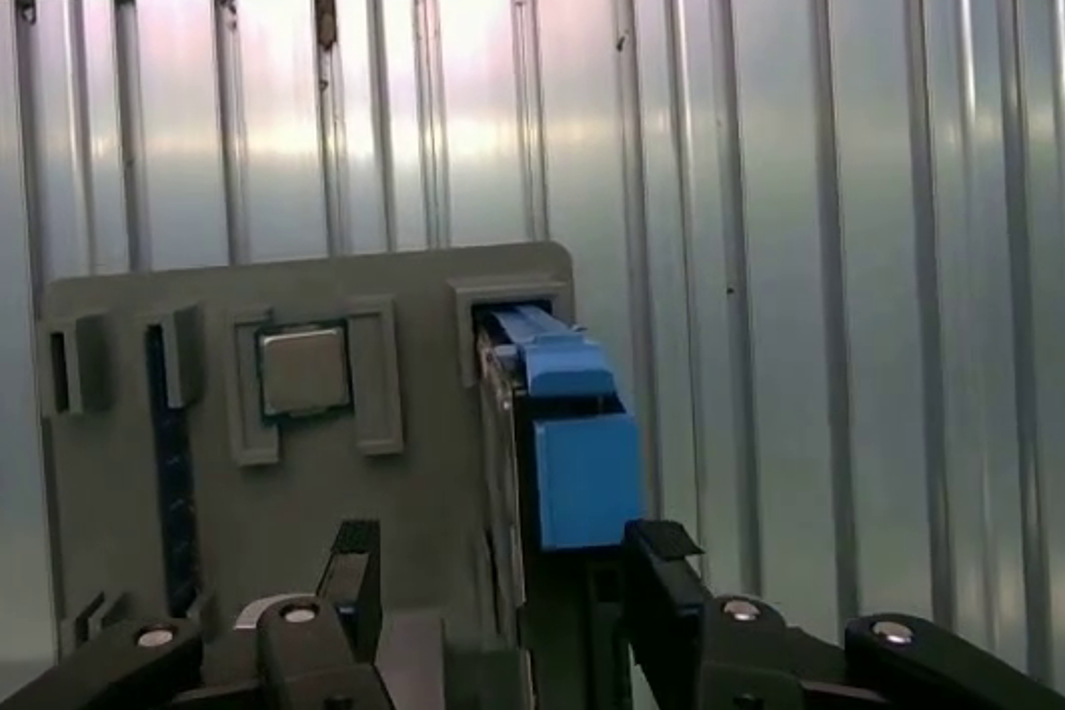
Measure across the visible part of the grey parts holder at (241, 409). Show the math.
Real size ≈ 12.6 cm
Edge pixels: (305, 262), (309, 582)
Size in the image = √((309 − 305)² + (582 − 262)²) = 320 px
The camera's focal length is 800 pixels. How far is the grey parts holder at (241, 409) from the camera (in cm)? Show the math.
Distance from the camera = focal length × real size ÷ size in the image = 800 × 12.6 ÷ 320 = 31.5 cm
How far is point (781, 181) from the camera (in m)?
0.322
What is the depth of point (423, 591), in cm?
31.1
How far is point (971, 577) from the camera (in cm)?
32.4
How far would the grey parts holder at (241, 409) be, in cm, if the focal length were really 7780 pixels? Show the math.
Distance from the camera = focal length × real size ÷ size in the image = 7780 × 12.6 ÷ 320 = 306.3 cm
